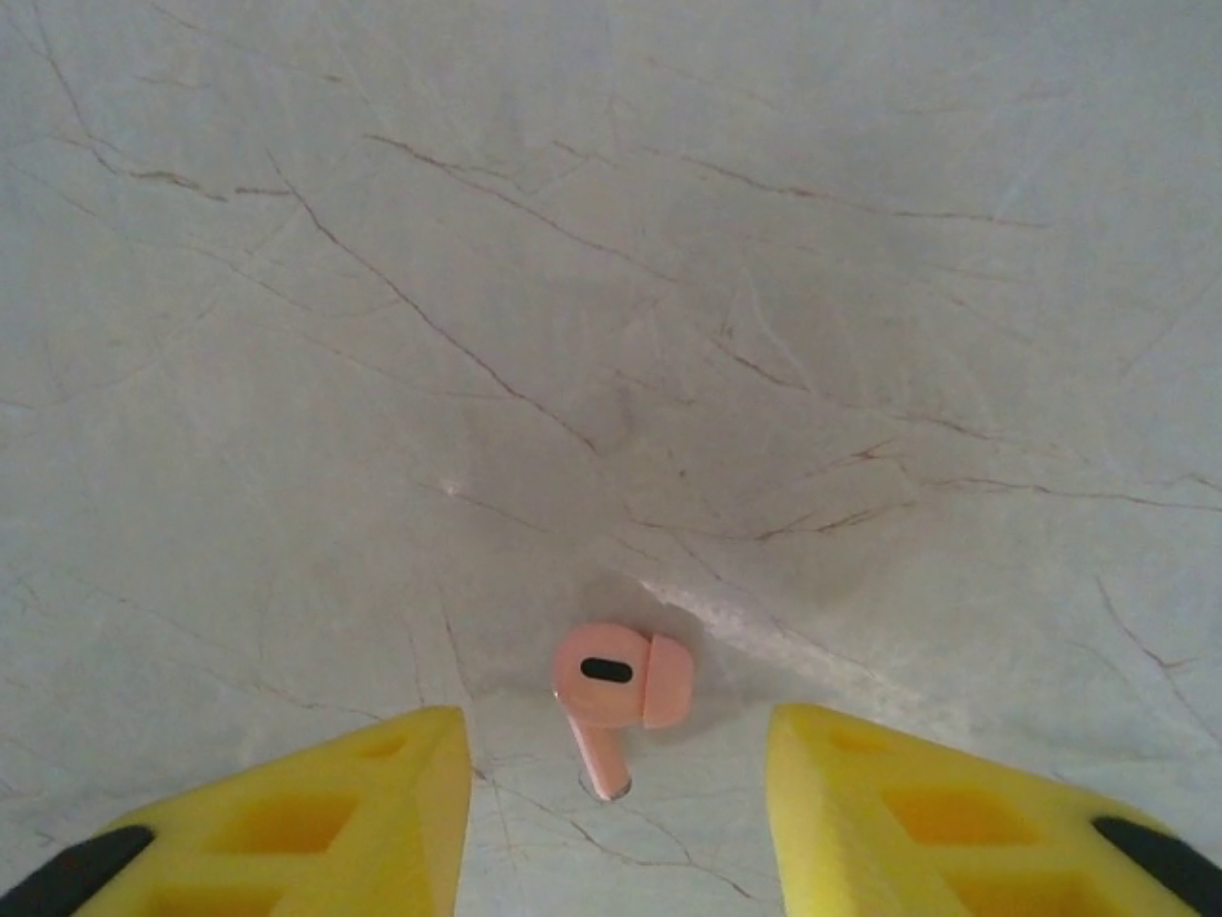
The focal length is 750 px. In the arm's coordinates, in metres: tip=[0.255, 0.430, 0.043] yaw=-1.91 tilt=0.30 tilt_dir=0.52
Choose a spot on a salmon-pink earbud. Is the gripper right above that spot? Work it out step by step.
Salmon-pink earbud: pixel (611, 684)
Spot straight below the gripper: (641, 671)
Gap right in the image ~ -0.004 m
Gap up in the image ~ -0.001 m
Image right, in the arm's axes = (cos(yaw), sin(yaw)) = (cos(-1.91), sin(-1.91)) = (-0.333, -0.943)
Image up, in the arm's axes = (-sin(yaw), cos(yaw)) = (0.943, -0.333)
Move = gap right * image right + gap up * image up = -0.004 * (-0.333, -0.943) + (-0.001) * (0.943, -0.333) = (0.000, 0.004) m
Goal = tip + move = (0.255, 0.430) + (0.000, 0.004) = (0.255, 0.434) m
Length of the move = sqrt(0.000**2 + 0.004**2) = 0.004 m
Lined up (within 0.02 m)? 0.004 < 0.02, so yes
